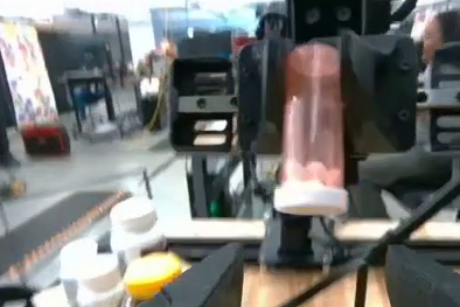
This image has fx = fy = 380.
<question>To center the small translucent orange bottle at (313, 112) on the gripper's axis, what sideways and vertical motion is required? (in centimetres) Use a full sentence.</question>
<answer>The alignment correction needed for the small translucent orange bottle at (313, 112) in the tool frame is 0.1 cm to the right and 3.4 cm up.</answer>
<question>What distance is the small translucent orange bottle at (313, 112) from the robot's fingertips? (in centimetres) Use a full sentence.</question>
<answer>The small translucent orange bottle at (313, 112) is located 7.7 cm from the end effector's fingertips.</answer>
